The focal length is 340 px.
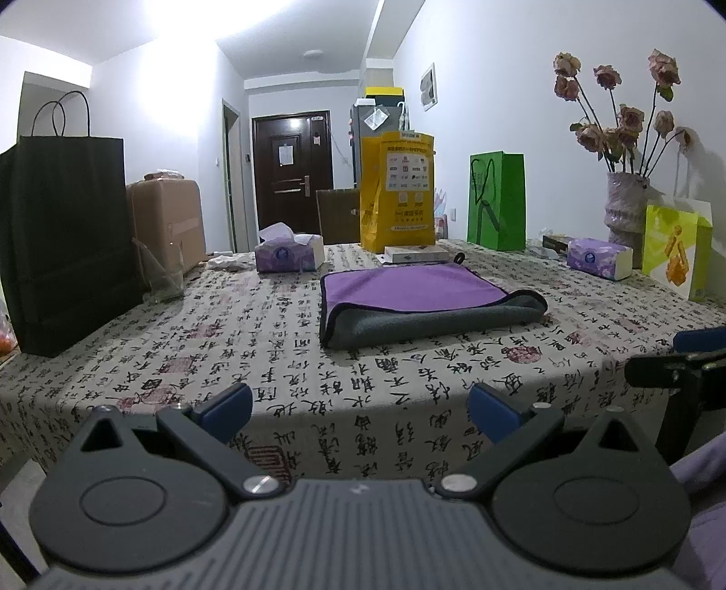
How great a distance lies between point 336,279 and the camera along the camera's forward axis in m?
0.61

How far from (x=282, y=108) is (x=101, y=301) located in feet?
15.93

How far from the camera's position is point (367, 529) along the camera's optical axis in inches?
1.84

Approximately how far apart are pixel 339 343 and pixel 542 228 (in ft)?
3.96

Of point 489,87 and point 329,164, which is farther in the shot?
point 329,164

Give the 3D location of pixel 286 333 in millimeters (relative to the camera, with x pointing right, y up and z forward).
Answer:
(-92, -36, 409)

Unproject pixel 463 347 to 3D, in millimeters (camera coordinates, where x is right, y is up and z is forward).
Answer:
(109, -47, 350)

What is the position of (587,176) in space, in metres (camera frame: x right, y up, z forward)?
(0.760, 0.426, 0.894)

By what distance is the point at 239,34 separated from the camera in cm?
255.3

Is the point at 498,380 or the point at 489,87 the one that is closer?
the point at 498,380

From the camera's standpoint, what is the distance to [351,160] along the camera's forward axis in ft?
14.73

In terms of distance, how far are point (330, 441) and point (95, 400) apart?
0.800 ft

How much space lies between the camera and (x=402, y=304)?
1.555 ft

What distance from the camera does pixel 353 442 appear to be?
267 millimetres

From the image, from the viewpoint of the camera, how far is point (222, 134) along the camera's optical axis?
3.19 m

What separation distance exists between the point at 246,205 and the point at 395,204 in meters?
4.07

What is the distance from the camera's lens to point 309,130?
4448mm

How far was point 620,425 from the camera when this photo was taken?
69 millimetres

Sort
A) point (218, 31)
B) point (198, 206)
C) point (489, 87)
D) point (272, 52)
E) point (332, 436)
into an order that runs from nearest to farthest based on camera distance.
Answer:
point (332, 436) < point (198, 206) < point (489, 87) < point (218, 31) < point (272, 52)

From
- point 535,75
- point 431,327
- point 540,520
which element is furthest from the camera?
point 535,75

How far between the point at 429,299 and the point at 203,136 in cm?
310.5

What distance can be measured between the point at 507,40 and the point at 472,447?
5.551 feet
